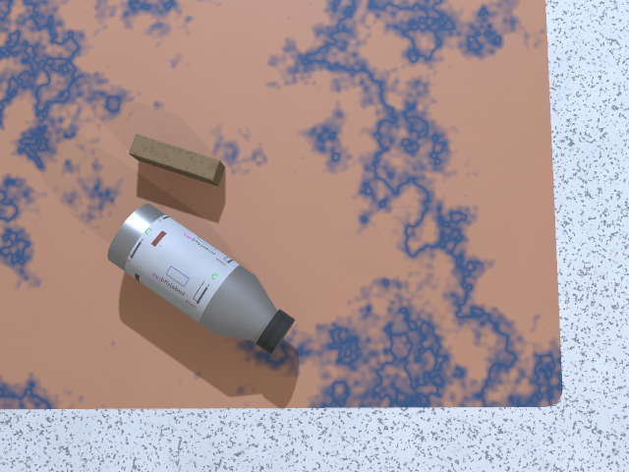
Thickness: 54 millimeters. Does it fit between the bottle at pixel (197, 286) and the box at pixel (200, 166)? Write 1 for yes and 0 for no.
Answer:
0
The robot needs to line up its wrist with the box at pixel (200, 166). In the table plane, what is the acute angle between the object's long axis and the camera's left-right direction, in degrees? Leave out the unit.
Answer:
18
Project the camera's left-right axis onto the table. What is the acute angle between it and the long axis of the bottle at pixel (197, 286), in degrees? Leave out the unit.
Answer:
34
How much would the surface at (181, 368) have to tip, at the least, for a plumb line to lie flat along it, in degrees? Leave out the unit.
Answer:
90
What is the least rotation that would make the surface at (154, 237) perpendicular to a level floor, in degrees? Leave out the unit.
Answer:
70
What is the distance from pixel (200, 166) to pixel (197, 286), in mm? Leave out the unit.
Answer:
90
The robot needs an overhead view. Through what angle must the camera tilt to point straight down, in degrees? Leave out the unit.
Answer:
6
